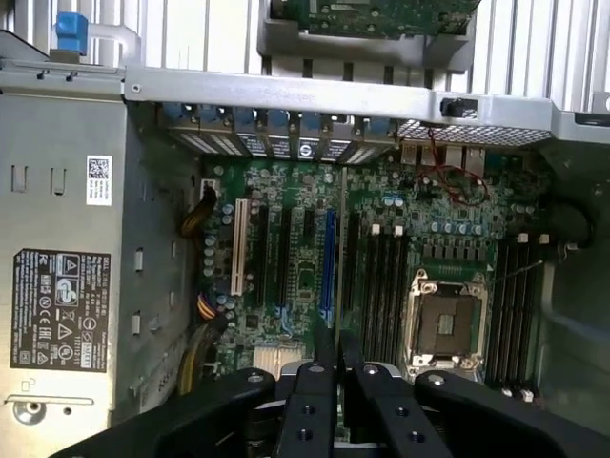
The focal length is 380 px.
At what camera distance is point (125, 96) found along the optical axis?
0.19 meters

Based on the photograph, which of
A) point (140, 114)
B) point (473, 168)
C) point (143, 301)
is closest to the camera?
point (140, 114)

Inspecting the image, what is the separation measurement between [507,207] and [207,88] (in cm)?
29.4

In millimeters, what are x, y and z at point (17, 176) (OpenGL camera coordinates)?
(-149, 30, -193)

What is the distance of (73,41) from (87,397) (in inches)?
7.50

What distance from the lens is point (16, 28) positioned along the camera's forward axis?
346 millimetres

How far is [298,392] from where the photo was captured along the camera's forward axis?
0.310ft

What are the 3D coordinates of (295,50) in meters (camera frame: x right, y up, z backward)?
(-0.008, 0.173, -0.353)

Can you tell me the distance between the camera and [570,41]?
1.211ft

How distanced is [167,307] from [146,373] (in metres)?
0.05

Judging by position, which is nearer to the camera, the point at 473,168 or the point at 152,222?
the point at 152,222

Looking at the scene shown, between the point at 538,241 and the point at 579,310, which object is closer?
the point at 579,310

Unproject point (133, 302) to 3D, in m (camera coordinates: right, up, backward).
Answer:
(-0.100, -0.041, -0.220)

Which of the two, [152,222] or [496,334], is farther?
[496,334]

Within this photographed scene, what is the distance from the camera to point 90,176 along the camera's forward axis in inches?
7.70

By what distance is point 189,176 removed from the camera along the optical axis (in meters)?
0.31

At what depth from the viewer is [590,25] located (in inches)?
14.55

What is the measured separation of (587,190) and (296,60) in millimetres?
278

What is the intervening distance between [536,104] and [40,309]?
285mm

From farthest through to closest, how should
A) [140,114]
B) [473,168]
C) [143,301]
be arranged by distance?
[473,168] → [143,301] → [140,114]

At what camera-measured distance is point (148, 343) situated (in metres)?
0.25

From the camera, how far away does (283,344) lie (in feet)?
1.13

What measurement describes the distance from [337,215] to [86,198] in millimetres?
209
